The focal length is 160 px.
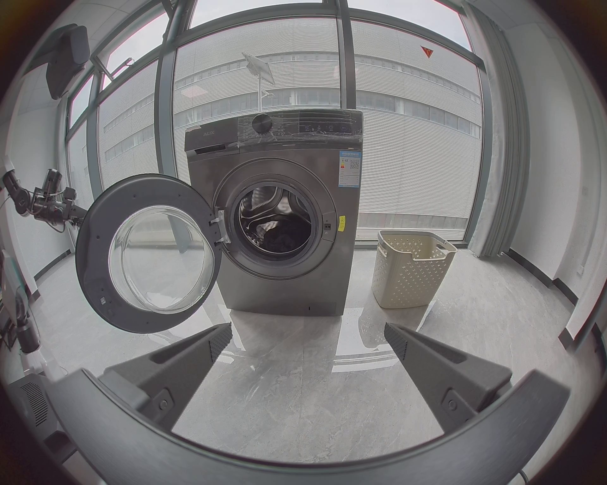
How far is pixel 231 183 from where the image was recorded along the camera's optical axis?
506 mm

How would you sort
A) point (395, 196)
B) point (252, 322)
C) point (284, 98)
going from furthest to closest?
point (395, 196)
point (284, 98)
point (252, 322)

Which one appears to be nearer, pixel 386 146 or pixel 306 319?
pixel 306 319

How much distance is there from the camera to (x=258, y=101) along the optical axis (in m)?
0.96

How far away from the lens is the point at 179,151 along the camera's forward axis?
3.672 ft

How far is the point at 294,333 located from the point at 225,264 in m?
0.43

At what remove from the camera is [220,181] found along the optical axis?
50.0cm

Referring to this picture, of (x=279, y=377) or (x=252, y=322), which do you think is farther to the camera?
(x=252, y=322)

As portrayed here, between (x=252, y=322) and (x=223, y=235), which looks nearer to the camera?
(x=223, y=235)

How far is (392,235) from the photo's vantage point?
0.85 metres

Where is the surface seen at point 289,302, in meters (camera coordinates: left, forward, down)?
(0.062, 0.719, 0.274)

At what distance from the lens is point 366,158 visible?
43.48 inches

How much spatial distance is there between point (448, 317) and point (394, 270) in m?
0.47

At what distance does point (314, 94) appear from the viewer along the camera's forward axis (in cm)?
94.5

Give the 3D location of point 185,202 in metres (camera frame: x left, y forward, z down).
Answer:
(0.340, 0.409, -0.114)

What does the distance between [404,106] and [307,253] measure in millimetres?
1318

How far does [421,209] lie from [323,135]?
1.32 meters

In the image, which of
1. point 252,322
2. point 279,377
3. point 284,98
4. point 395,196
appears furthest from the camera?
point 395,196

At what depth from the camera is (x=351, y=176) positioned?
1.555 feet

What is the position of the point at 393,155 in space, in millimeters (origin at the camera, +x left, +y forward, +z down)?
(-689, 1079, -666)

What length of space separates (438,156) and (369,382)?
163.6 centimetres

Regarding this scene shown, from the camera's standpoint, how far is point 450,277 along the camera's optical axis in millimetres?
945

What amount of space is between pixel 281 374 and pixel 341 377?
8.64 inches
